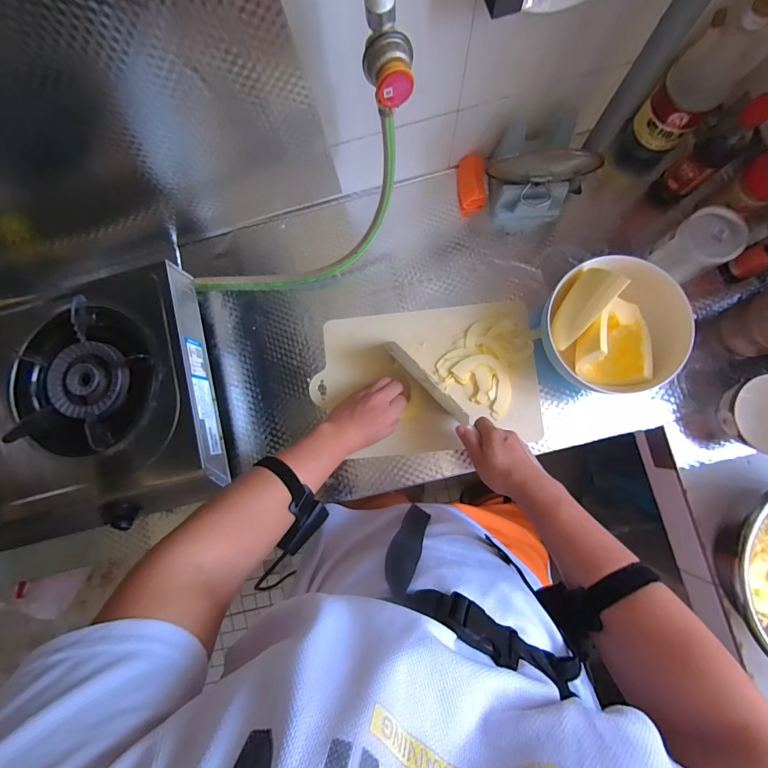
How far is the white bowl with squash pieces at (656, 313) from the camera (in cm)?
54.4
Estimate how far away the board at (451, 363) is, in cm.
60.2
